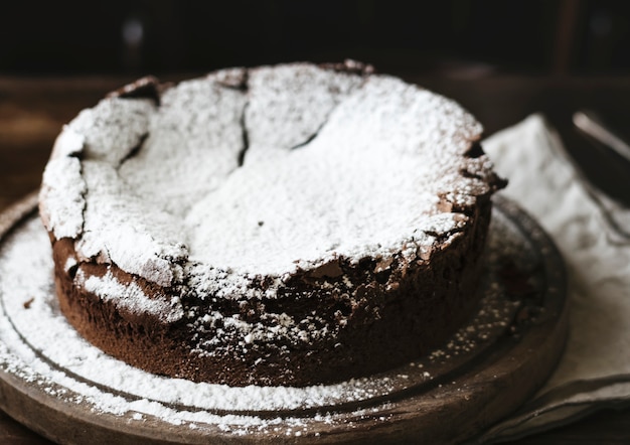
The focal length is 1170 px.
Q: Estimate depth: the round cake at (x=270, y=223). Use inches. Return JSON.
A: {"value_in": 23.4}
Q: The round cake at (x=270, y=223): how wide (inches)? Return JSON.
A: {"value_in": 8.7}
